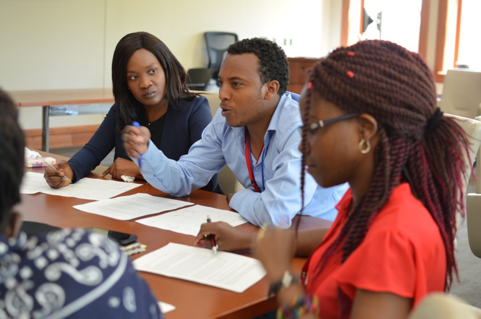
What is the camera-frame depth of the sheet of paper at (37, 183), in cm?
223.0
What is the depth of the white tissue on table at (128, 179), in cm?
232.8
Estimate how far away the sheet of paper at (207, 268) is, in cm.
140.4
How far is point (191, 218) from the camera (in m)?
1.795
